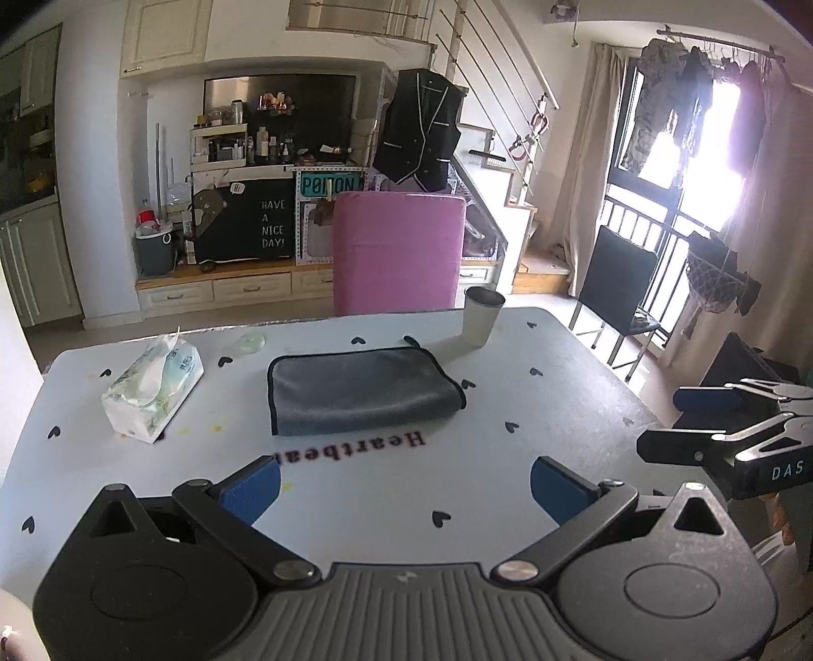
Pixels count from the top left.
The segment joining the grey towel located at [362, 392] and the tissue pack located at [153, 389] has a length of 33.1 centimeters.
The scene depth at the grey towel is 60.7 centimeters.
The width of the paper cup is 6.6 centimeters.
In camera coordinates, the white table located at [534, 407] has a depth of 64.4 centimeters.
